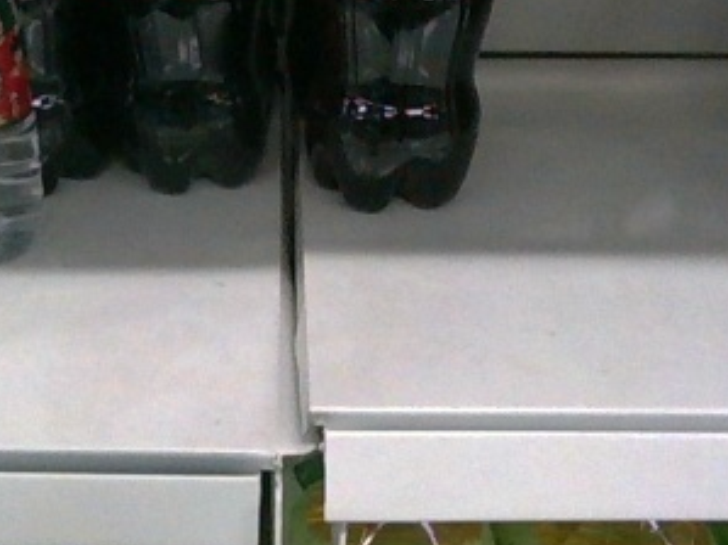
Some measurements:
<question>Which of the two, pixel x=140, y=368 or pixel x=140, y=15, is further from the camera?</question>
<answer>pixel x=140, y=15</answer>
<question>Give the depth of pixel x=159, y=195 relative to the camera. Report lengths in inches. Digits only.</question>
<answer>18.6</answer>
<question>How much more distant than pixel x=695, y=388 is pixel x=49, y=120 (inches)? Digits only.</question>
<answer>3.9</answer>
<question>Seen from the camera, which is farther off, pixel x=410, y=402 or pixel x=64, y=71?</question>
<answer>pixel x=64, y=71</answer>
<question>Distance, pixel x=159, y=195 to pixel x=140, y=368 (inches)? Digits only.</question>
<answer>5.4</answer>
